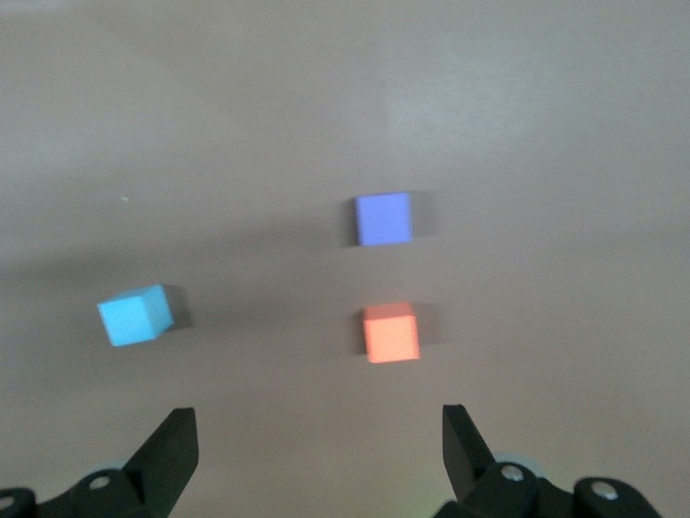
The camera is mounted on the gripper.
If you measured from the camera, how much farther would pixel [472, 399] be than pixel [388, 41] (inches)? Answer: 4.4 inches.
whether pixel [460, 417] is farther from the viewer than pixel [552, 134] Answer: Nope.
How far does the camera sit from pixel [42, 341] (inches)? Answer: 24.7 inches.
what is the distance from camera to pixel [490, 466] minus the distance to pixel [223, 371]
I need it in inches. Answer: -20.4 inches.
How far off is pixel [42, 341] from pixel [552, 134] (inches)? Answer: 31.1 inches.
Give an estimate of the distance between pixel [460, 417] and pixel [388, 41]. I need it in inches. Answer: 19.8 inches.
